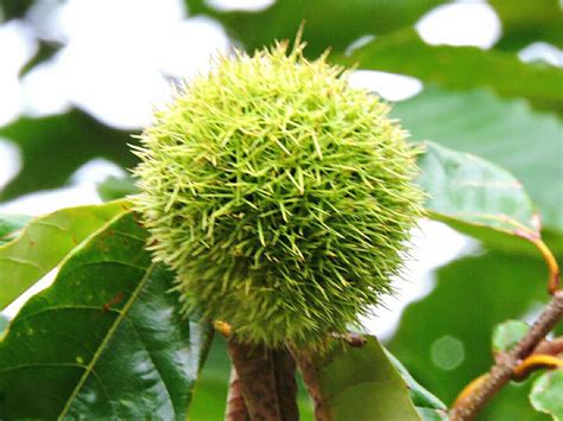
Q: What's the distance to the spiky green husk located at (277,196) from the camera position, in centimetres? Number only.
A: 28
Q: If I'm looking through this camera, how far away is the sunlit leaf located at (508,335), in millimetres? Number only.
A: 345
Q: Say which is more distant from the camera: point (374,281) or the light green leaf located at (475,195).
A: light green leaf located at (475,195)
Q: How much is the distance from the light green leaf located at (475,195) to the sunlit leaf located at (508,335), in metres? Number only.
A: 0.04
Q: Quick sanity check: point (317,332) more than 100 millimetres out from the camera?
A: yes
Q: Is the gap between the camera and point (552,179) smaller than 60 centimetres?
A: yes
